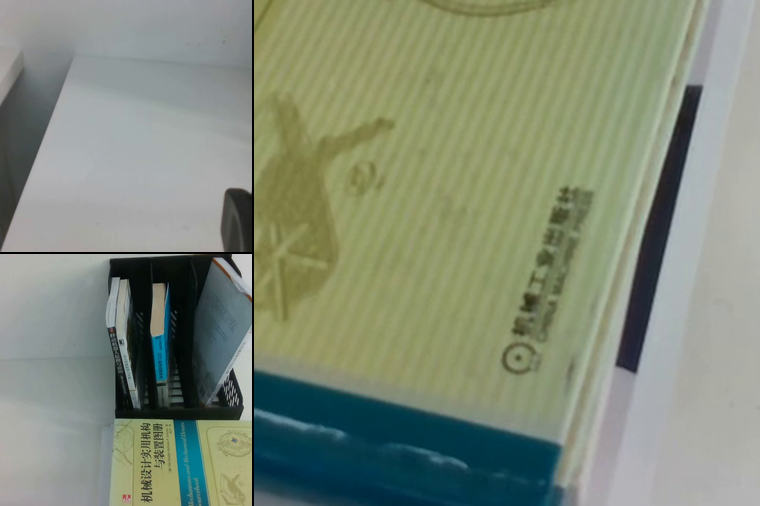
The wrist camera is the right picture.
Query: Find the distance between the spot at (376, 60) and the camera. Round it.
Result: Roughly 25 cm.
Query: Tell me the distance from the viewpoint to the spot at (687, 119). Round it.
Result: Roughly 28 cm.
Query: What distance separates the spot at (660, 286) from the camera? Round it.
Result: Roughly 25 cm.
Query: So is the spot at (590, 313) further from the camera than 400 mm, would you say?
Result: No.
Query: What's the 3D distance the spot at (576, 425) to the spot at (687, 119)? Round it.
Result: Roughly 10 cm.
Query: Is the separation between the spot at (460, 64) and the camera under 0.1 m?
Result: No.
